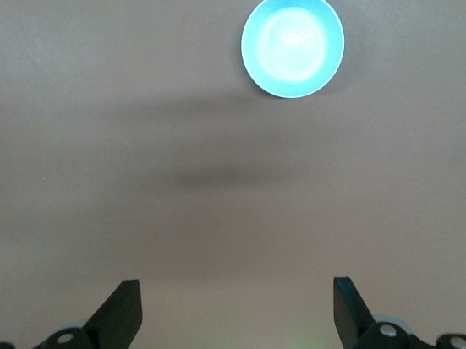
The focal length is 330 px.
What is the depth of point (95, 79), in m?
0.451
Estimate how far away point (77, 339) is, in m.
0.103
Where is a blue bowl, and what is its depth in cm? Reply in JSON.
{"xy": [293, 32], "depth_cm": 41.4}
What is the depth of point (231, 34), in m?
0.421
